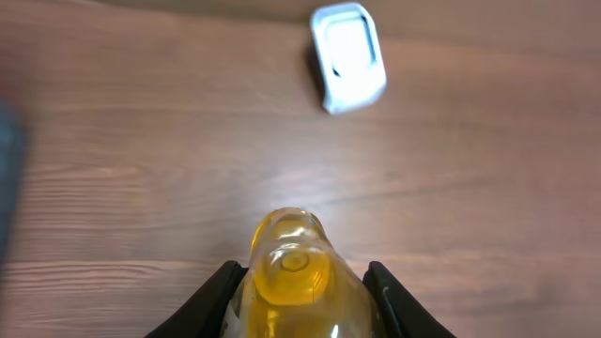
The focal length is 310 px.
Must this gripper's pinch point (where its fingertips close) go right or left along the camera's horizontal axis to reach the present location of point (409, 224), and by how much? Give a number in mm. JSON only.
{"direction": "right", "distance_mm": 166}

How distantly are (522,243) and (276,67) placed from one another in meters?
0.49

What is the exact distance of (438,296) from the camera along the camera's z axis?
0.45 meters

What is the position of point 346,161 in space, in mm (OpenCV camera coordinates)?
(68, -14, 471)

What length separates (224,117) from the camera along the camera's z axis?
17.91 inches

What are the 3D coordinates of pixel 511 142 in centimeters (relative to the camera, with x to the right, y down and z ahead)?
(36.7, -4.8, 53.0)

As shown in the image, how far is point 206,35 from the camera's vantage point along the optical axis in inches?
18.96

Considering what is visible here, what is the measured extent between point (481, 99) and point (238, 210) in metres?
0.46

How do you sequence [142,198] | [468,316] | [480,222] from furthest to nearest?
[480,222] > [468,316] > [142,198]

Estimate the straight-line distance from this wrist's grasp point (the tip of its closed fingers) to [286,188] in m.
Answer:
0.35

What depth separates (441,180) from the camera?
0.49 m

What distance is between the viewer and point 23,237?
1.232 feet

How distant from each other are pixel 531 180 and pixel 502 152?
67 millimetres

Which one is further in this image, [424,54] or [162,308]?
[424,54]

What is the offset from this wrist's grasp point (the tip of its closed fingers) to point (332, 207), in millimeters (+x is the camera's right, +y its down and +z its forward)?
(47, 21, 355)

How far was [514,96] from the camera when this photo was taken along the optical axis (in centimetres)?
55.5

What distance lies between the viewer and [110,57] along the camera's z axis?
44.8 centimetres

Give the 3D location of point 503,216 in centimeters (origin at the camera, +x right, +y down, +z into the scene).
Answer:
(33.0, 7.6, 49.3)

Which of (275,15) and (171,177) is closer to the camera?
(171,177)

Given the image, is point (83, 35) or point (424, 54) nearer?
point (83, 35)

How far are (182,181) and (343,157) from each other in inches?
9.33

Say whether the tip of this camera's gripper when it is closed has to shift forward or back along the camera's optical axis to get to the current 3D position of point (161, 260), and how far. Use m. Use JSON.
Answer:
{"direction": "forward", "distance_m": 0.301}

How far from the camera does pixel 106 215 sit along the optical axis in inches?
15.64

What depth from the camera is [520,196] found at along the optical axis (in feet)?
1.67

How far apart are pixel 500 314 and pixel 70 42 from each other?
0.76 metres

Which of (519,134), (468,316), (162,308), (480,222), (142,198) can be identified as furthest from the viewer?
(519,134)

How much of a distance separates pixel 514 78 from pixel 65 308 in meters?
0.79
